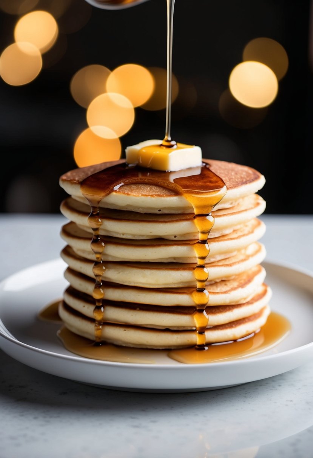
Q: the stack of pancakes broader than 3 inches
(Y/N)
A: Y
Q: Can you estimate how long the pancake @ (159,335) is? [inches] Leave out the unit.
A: 4
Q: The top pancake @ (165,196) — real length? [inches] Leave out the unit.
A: 4
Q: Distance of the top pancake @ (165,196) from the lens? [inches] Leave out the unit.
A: 18
